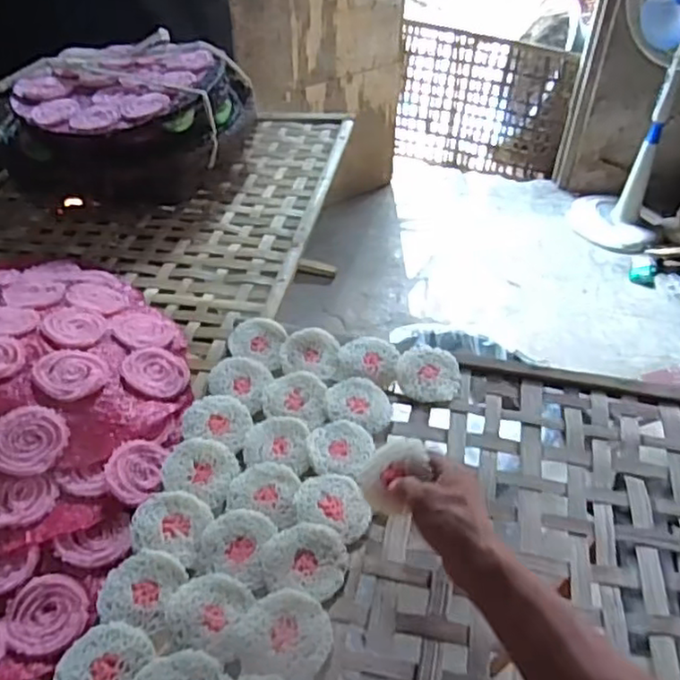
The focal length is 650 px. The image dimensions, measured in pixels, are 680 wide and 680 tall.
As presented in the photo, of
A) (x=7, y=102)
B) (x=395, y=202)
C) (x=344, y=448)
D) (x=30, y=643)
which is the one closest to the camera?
(x=30, y=643)

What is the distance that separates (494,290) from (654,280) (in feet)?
1.840

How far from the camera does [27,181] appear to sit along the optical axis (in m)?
1.117

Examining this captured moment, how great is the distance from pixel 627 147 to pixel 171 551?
2278mm

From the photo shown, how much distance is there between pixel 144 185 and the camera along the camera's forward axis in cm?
103.8

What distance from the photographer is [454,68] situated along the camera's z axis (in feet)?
8.247

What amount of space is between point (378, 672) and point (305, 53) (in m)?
1.957

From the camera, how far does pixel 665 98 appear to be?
2.149 m

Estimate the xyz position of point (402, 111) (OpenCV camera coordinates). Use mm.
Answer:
(252, -916, 2636)

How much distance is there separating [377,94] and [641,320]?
1.209 m

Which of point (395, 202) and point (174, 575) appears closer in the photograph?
point (174, 575)

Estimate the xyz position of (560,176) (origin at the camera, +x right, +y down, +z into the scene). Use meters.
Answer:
(0.880, -0.653, 2.613)

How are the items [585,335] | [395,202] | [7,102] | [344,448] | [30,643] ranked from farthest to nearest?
[395,202] → [585,335] → [7,102] → [344,448] → [30,643]

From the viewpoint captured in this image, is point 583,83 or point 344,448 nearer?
point 344,448

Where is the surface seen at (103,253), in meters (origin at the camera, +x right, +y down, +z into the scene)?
(-0.351, -0.128, 0.974)

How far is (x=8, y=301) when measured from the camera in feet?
2.639

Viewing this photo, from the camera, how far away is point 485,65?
2505mm

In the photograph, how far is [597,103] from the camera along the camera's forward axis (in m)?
2.392

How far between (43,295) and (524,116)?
7.374 feet

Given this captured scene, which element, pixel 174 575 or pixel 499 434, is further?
pixel 499 434

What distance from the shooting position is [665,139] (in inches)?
87.51

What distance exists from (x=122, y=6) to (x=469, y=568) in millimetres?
2482

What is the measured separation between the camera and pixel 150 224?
3.374 ft
